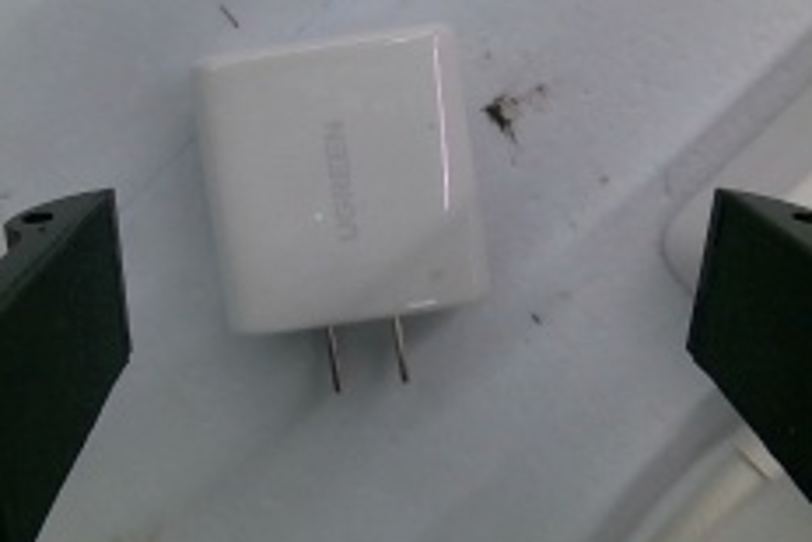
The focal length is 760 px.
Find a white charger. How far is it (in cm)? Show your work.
Position in the image: (341, 180)
Edges: (320, 44), (361, 321)
Size in pixels = √((361 − 320)² + (321 − 44)²) = 280 px
True size ≈ 4.5 cm
Distance = focal length × true size ÷ size in pixels = 760 × 4.5 ÷ 280 = 12.2 cm
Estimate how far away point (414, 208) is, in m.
0.125
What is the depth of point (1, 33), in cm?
14.9
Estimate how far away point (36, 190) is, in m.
0.152
